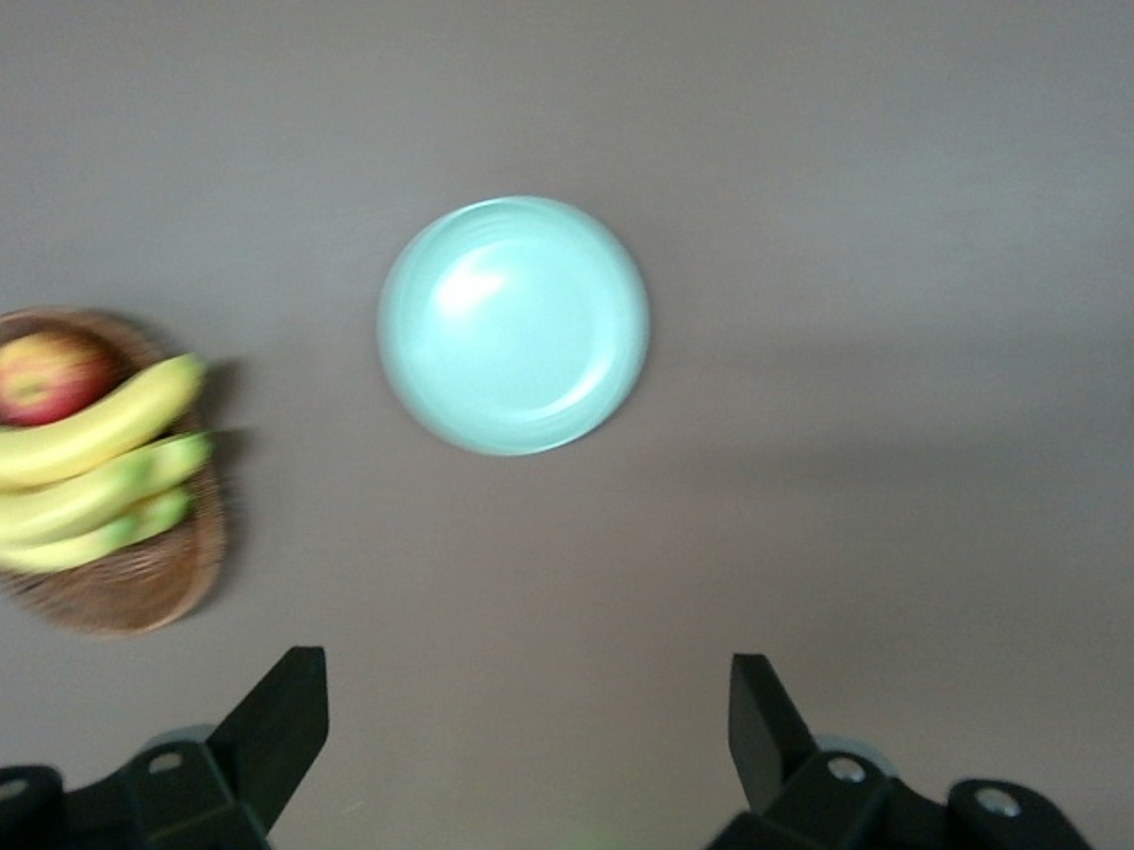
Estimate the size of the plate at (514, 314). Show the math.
Actual size ≈ 22.1 cm
Opposite edges: (385, 369), (642, 283)
Size in the image = √((642 - 385)² + (369 - 283)²) = 271 px
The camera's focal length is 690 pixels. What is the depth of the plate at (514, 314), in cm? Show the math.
Depth = focal length × actual size / size in the image = 690 × 22.1 / 271 = 56.3 cm
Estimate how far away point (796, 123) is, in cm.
52.7
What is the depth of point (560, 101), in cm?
52.4
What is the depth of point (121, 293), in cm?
55.6
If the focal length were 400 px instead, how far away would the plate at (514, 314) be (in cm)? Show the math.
Depth = focal length × actual size / size in the image = 400 × 22.1 / 271 = 32.6 cm
